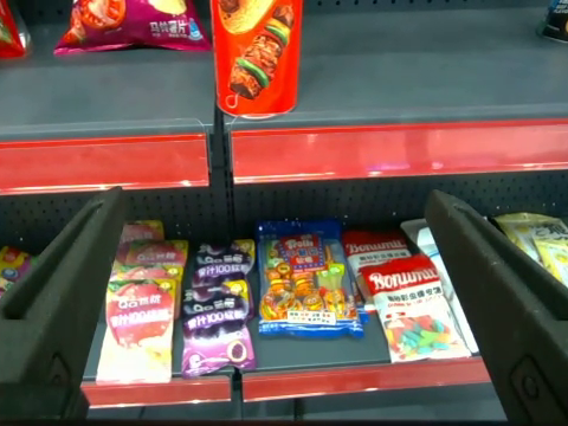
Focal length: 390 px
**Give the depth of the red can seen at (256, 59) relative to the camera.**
Maybe 0.27 m.

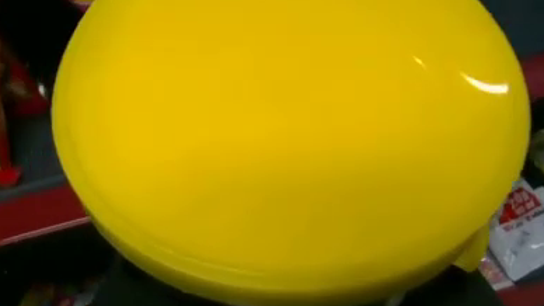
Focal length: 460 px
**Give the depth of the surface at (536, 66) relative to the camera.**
Maybe 0.45 m.

